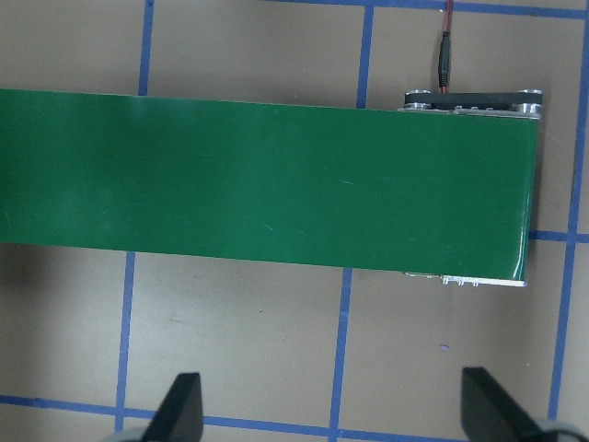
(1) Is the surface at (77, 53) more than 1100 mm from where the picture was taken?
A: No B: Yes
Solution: A
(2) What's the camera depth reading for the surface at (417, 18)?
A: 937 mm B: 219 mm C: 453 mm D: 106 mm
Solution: C
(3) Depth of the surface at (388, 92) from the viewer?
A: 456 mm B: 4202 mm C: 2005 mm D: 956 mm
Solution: A
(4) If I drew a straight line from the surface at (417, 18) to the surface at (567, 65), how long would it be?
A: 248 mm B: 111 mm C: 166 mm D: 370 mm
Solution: C
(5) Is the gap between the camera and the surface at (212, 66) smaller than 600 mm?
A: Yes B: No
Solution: A
